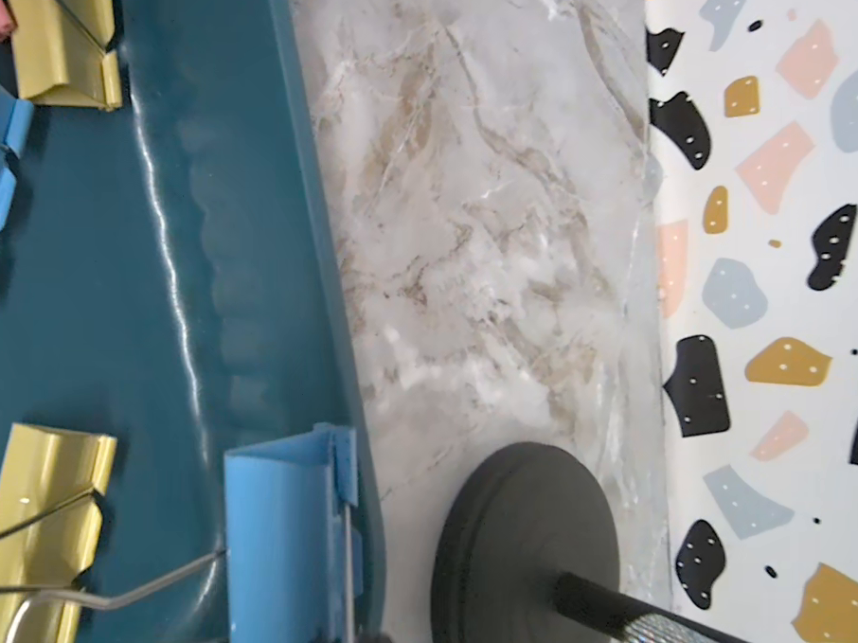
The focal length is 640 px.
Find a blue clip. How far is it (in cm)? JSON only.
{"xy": [282, 580], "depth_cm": 10.1}
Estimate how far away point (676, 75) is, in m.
0.403
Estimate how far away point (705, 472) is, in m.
0.391
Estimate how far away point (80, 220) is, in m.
0.180
